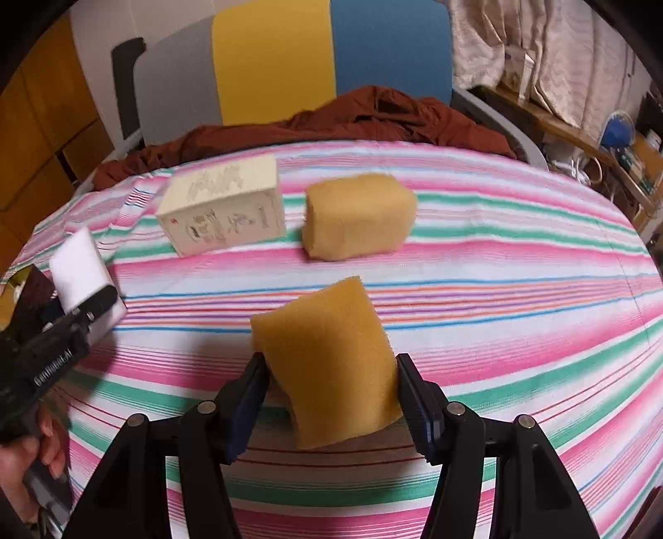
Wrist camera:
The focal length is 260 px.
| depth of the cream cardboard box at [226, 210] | 16.3 centimeters |
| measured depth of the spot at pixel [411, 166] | 24.6 centimeters |
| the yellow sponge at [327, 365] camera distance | 10.0 centimeters |
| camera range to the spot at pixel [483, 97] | 57.9 centimeters |
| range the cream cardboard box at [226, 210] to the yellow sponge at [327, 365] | 12.9 centimeters |
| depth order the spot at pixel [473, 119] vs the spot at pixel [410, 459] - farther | the spot at pixel [473, 119] |
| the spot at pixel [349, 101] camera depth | 35.8 centimeters |
